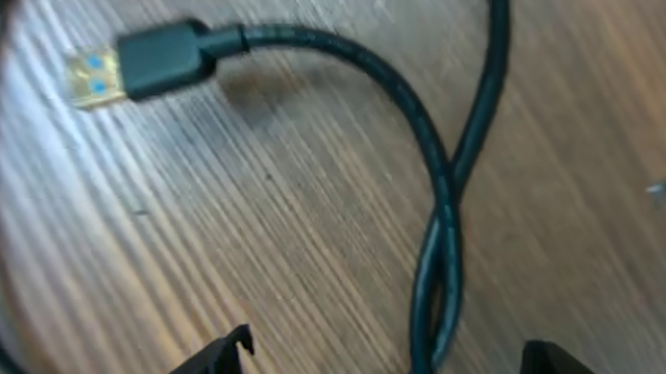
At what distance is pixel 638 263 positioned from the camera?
0.13m

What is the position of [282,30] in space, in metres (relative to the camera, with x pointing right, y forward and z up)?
(-0.011, 0.118, 0.036)

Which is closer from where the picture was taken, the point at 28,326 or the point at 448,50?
the point at 448,50

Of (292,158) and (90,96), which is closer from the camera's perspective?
(90,96)

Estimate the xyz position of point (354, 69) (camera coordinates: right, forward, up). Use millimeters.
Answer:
(6, 136, 32)

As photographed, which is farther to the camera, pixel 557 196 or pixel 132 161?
pixel 132 161

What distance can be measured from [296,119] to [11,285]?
0.345 ft

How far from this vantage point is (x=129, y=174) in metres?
0.15

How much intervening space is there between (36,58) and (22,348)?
0.09 m

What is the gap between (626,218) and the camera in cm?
12.7

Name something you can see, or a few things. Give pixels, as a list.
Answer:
- cable (442,237)

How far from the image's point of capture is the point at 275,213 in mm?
147

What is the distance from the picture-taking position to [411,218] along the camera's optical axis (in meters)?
0.14

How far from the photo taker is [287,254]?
0.15m

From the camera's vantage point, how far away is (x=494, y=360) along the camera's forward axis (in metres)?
0.14

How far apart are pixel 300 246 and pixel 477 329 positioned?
5.5 cm

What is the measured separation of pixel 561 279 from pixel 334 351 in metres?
0.07

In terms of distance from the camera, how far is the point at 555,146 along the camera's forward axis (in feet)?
0.42
